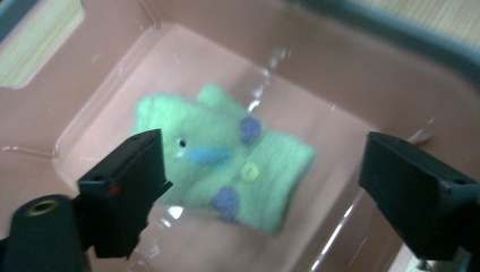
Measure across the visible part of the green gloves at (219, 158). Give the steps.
Real span ≈ 10.9 cm
Edge pixels: (135, 118), (293, 194)
Apparent span = sqrt((293 - 135)^2 + (194 - 118)^2) = 175 px
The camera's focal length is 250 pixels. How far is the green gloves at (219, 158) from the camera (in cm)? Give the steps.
Depth = focal length * real span / apparent span = 250 * 10.9 / 175 = 15.6 cm
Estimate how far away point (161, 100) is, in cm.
15.2
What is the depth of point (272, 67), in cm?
19.4
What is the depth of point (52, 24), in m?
0.177
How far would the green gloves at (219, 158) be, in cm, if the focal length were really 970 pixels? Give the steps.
Depth = focal length * real span / apparent span = 970 * 10.9 / 175 = 60.4 cm
